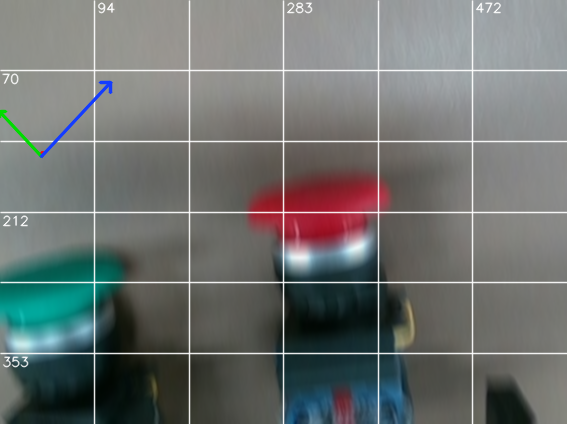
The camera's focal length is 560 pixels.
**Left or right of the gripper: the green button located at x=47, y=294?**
left

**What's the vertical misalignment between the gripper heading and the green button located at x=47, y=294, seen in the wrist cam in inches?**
up 1.3

